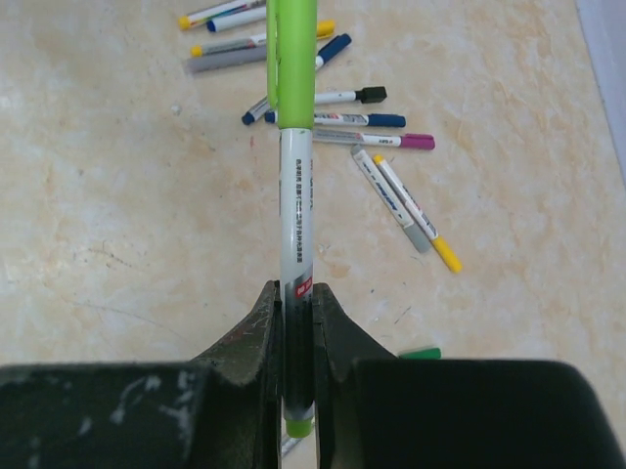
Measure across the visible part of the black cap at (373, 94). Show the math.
Real span ~ 3.1 cm
Edge pixels: (356, 96), (387, 93)
Span in the image = sqrt((387 - 356)**2 + (96 - 93)**2) = 31 px
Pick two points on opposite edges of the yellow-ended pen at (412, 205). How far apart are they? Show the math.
Real span ~ 14.2 cm
Edge pixels: (376, 154), (459, 271)
Span in the image = sqrt((459 - 376)**2 + (271 - 154)**2) = 143 px
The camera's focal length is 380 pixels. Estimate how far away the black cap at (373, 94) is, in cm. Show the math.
Distance = focal length * real span / span in the image = 380 * 3.1 / 31 = 38.0 cm
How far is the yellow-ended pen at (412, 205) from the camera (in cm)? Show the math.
Distance = focal length * real span / span in the image = 380 * 14.2 / 143 = 37.7 cm
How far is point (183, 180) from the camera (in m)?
0.314
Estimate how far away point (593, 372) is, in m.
0.438
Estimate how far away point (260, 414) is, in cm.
6.3
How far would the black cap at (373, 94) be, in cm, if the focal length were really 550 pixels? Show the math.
Distance = focal length * real span / span in the image = 550 * 3.1 / 31 = 55.0 cm
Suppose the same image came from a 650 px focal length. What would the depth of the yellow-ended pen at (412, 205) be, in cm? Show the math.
Distance = focal length * real span / span in the image = 650 * 14.2 / 143 = 64.5 cm
